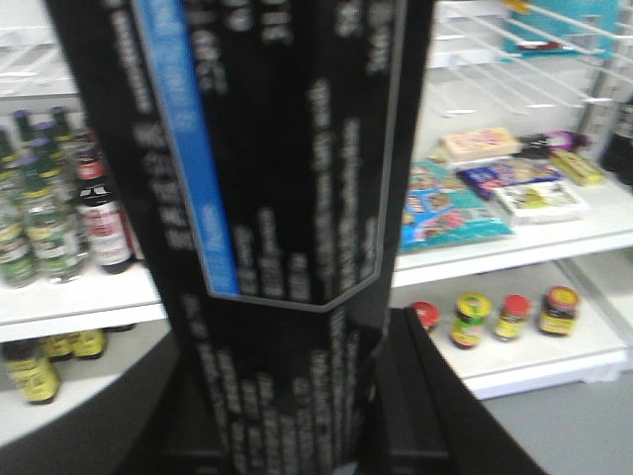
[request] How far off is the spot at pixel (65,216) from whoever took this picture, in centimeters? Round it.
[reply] 74 cm
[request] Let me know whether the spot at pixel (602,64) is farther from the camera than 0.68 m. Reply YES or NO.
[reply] YES
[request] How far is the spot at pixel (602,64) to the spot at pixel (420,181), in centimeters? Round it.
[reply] 56 cm
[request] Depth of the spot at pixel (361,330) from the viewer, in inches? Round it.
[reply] 3 in
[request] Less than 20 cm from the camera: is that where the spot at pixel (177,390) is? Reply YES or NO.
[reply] YES
